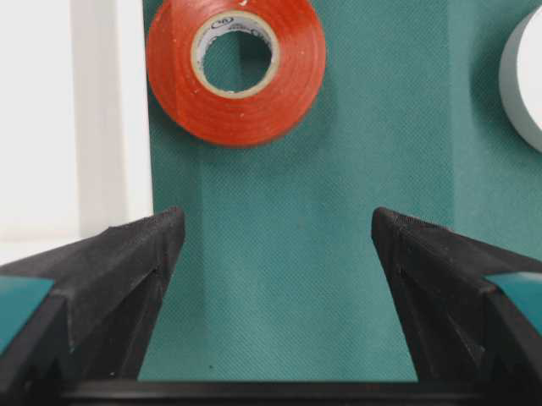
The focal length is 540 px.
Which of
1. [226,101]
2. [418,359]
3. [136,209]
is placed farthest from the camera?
[226,101]

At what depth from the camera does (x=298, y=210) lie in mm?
238

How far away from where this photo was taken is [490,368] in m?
0.091

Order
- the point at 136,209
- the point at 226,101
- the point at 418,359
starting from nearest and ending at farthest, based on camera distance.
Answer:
the point at 418,359 → the point at 136,209 → the point at 226,101

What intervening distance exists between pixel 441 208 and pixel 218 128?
10.4cm

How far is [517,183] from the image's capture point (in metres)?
0.237

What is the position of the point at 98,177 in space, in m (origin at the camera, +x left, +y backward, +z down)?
(0.072, -0.238, -0.010)

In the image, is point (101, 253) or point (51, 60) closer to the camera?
point (101, 253)

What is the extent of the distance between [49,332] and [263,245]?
153 mm

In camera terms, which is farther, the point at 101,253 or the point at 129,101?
the point at 129,101

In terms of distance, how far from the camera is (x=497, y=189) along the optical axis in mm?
237

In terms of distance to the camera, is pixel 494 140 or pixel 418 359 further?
pixel 494 140

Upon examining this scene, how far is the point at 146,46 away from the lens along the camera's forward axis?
221mm

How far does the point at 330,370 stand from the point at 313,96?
119 millimetres

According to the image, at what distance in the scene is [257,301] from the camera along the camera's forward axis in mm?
238

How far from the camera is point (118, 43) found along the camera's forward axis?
0.195 m

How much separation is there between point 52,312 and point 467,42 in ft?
0.701

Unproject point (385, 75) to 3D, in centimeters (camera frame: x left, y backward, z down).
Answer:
(-5.5, -23.9, -5.5)

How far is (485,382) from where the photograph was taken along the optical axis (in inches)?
3.59

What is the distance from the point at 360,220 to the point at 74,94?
5.46 inches

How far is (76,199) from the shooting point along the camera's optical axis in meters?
0.237

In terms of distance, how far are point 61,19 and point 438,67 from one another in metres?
0.169

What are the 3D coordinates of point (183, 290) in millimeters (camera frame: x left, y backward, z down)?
(35, -238, 40)
